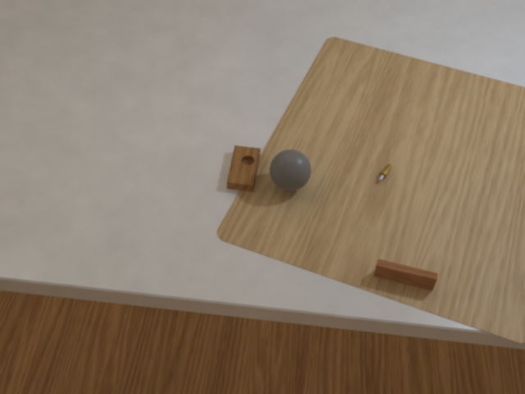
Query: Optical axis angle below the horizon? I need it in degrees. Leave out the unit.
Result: 48
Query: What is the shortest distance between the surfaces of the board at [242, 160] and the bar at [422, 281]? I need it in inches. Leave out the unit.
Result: 8
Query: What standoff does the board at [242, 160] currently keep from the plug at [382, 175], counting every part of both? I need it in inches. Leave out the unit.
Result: 7
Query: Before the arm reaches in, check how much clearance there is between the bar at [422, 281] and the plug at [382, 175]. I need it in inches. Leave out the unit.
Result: 6
